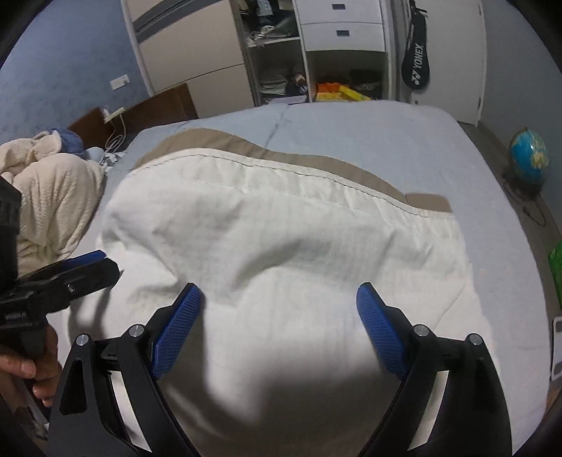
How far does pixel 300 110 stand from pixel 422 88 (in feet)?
4.581

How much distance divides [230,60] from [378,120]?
44.07 inches

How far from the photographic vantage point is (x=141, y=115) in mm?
969

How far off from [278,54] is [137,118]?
45.38 inches

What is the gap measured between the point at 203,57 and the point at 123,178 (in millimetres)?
1044

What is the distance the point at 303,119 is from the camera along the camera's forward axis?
24.53 inches

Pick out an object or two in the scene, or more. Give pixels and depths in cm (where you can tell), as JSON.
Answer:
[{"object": "bed", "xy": [369, 141], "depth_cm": 47.6}, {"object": "globe", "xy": [529, 155]}]

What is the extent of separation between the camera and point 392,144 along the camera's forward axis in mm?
452

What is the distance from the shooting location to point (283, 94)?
1.464m

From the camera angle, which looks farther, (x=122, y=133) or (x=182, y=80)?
(x=182, y=80)

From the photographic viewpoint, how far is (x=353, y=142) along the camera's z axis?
0.482 meters

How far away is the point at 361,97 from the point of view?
3.759ft

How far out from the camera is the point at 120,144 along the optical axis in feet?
3.350

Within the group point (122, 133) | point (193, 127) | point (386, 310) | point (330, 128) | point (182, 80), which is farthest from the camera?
point (182, 80)

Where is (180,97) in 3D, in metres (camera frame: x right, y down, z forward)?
(-0.498, -0.664, 0.857)

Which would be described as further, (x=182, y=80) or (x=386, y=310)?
(x=182, y=80)

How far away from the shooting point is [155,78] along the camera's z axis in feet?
4.078

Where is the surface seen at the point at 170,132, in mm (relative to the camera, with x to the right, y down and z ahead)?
(-519, -464, 865)
